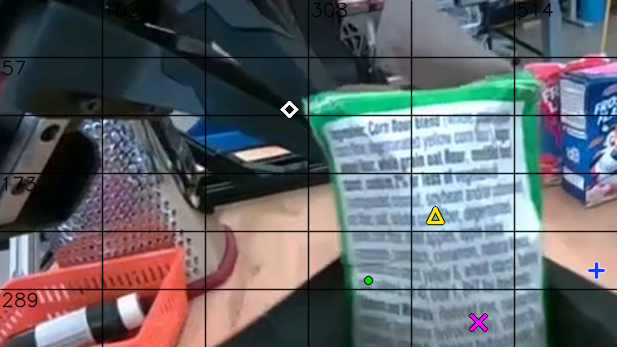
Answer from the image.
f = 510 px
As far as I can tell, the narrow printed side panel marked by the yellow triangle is 75 mm from the camera.
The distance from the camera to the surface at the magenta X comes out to 74 mm.
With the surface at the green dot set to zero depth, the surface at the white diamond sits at 49 mm.
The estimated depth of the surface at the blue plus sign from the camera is 364 mm.
